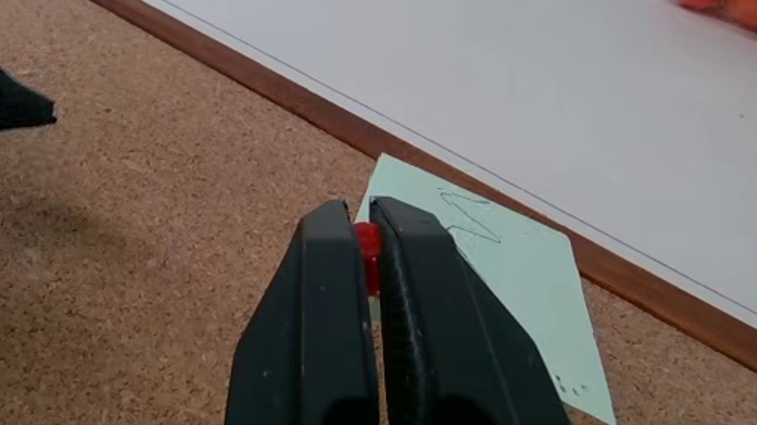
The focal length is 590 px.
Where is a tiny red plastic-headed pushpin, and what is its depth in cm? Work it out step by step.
Location: (370, 233)
Edges: (366, 222), (379, 293)
Size in the image = √((379 - 366)² + (293 - 222)²) = 72 px
Actual size ≈ 1.1 cm
Distance from the camera = focal length × actual size / size in the image = 590 × 1.1 / 72 = 9.0 cm
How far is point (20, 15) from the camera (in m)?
0.280
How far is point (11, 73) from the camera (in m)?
0.243
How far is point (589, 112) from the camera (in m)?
0.313
